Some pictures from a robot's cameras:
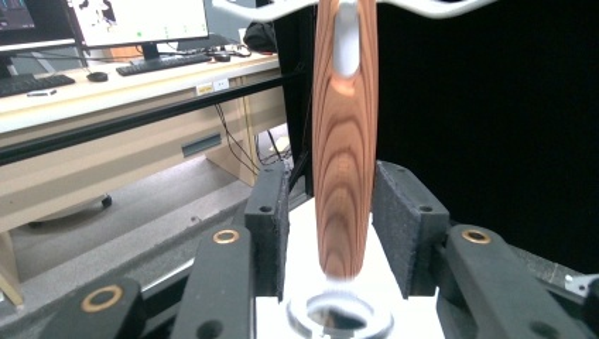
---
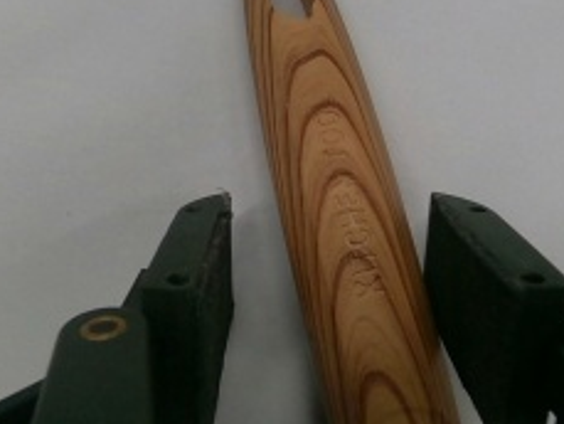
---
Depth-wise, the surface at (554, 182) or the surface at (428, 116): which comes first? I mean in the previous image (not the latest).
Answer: The surface at (554, 182).
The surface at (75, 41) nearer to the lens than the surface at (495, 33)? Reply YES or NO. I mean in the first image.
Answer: NO.
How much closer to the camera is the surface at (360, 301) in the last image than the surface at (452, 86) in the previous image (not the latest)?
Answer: 936 millimeters.
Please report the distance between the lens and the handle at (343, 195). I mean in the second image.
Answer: 98 millimeters.
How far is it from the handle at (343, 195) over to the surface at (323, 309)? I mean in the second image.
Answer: 21 millimeters.
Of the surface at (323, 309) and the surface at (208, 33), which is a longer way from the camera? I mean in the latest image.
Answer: The surface at (208, 33).
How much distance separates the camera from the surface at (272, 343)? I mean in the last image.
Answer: 106 millimeters.
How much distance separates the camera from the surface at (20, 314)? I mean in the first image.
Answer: 1177 millimeters.
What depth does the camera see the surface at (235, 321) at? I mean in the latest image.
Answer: 107 millimeters.
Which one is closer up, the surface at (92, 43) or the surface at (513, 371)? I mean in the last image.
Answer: The surface at (513, 371).
